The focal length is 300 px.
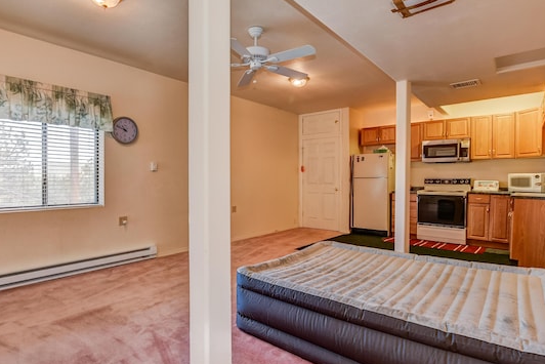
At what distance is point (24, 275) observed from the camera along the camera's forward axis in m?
2.88

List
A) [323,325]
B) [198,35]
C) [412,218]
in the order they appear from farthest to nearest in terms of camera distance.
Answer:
[412,218] → [323,325] → [198,35]

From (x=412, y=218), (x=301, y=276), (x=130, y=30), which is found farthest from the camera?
(x=412, y=218)

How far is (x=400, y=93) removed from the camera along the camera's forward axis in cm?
388

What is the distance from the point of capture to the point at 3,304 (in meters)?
2.49

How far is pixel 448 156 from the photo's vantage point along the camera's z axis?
5538 millimetres

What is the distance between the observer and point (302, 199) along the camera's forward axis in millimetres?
6810

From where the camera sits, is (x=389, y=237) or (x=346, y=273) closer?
(x=346, y=273)

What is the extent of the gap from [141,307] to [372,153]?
17.6 ft

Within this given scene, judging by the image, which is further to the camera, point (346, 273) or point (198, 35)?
point (346, 273)

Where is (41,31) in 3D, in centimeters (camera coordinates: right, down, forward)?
(-233, -152, 281)

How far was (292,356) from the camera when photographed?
192 cm

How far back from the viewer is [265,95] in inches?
206

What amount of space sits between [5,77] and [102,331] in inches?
103

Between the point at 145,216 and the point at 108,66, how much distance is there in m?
2.00

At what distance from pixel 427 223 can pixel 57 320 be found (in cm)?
553

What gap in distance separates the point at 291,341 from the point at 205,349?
95 cm

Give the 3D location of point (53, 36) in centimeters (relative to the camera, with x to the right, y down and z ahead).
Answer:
(-229, -152, 293)

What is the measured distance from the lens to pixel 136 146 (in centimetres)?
389

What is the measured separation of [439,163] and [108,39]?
5.86 m

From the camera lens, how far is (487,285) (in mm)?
2196

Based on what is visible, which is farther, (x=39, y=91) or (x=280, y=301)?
(x=39, y=91)

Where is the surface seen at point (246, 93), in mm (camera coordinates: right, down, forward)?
(-467, -1529, 5104)
